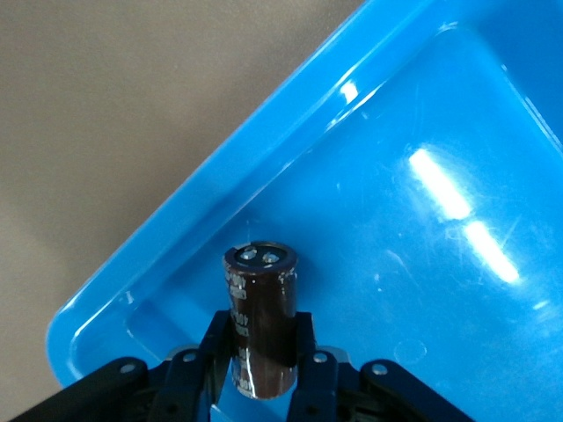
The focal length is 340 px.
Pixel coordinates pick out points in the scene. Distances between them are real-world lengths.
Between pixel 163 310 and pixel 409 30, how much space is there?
0.546ft

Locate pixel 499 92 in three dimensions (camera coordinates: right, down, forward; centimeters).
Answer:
(8.5, -4.8, 13.3)

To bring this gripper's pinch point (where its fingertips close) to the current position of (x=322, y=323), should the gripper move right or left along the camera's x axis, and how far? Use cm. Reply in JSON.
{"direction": "right", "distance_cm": 3.0}

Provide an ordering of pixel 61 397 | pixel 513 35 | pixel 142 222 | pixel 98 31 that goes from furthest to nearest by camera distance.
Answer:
pixel 142 222, pixel 98 31, pixel 513 35, pixel 61 397

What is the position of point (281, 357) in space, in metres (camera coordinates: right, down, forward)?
(-0.001, 0.059, 0.141)

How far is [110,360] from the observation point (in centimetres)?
17.1

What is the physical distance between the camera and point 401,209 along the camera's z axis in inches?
5.91

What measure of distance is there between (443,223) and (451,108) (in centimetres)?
4.9

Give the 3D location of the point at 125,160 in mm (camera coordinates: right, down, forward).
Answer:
(-74, -25, 159)

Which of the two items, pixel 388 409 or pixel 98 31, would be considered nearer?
pixel 388 409

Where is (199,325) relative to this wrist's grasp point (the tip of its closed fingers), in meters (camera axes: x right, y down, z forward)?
(-0.034, -0.004, 0.014)

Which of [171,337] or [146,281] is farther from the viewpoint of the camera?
[171,337]

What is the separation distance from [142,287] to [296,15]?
0.455 feet

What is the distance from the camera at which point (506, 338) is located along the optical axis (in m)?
0.167

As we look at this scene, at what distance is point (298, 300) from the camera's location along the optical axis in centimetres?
16.9

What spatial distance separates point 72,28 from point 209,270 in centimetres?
12.1

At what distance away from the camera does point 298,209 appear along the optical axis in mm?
153

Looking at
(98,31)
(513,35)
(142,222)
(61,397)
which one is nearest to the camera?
(61,397)

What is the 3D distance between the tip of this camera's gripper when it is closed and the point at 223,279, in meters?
0.036

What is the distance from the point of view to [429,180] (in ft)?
0.476

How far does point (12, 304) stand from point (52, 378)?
52mm

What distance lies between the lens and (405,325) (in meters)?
0.169

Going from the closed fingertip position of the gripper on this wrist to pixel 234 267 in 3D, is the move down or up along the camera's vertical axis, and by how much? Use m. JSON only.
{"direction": "up", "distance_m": 0.042}

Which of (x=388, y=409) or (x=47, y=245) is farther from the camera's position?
(x=47, y=245)

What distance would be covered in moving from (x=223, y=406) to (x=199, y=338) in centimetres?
4.6

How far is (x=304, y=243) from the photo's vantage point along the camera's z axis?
15.9 cm

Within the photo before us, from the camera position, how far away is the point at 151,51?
14.3cm
